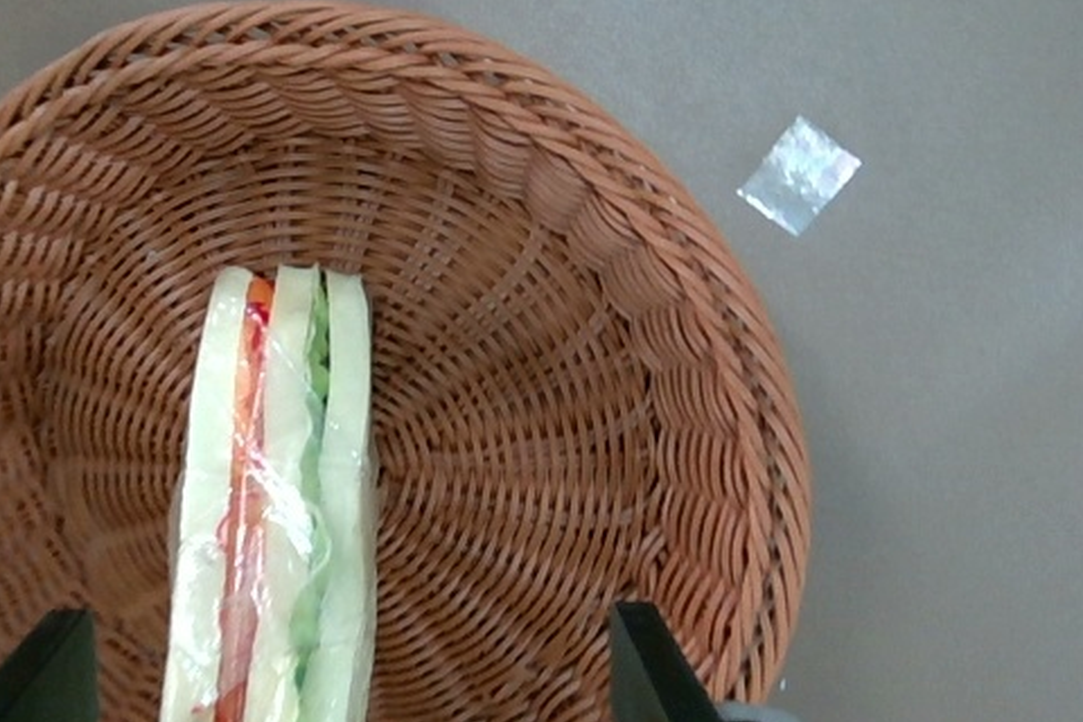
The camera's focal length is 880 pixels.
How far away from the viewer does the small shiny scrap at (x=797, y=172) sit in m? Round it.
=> 0.27 metres
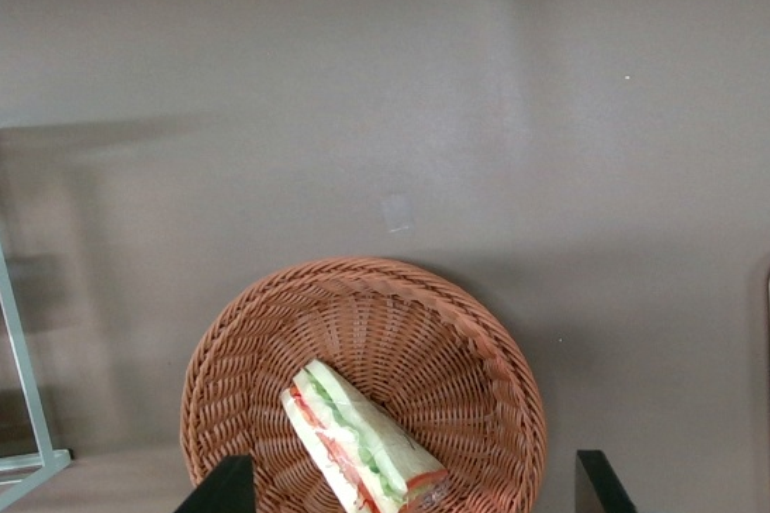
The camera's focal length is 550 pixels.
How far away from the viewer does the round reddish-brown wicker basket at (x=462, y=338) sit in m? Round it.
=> 0.45 metres
